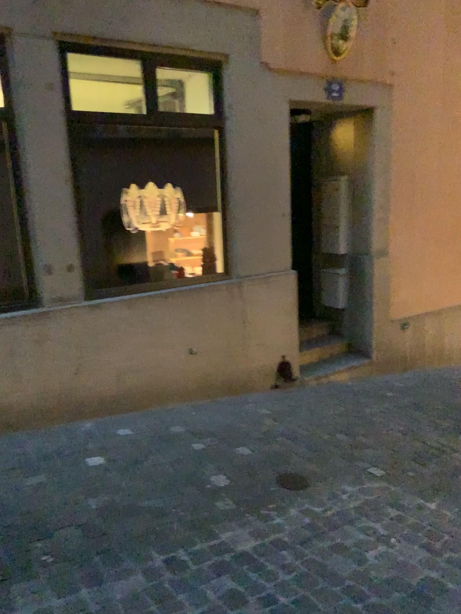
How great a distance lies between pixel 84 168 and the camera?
332 cm

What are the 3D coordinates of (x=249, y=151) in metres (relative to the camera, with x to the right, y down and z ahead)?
(0.16, -1.17, 3.99)

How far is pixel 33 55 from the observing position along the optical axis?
3.03 m

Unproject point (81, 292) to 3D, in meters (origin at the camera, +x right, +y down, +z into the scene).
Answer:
(-1.00, -0.05, 3.42)

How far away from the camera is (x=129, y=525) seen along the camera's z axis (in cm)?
235

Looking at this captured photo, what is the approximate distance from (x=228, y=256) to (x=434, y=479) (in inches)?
84.3

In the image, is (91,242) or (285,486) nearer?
(285,486)

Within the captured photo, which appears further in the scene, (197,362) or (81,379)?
(197,362)

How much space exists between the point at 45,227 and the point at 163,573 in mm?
2149

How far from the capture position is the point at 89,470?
9.23 ft

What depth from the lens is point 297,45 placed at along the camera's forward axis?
13.3 ft

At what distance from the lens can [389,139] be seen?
4.79 metres

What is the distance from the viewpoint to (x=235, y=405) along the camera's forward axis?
158 inches

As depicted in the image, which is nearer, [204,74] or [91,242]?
[91,242]

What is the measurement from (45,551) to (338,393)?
9.50ft

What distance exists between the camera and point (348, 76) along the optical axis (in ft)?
14.6

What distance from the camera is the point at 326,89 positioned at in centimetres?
432

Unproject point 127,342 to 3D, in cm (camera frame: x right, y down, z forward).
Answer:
(-73, 31, 363)

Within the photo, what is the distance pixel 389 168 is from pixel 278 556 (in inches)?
151

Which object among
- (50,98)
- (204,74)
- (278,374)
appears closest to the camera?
(50,98)

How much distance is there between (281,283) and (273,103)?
4.78ft

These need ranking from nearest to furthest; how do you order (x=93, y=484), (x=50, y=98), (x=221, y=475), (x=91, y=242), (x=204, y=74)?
(x=93, y=484) → (x=221, y=475) → (x=50, y=98) → (x=91, y=242) → (x=204, y=74)

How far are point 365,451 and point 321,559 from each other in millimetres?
1237
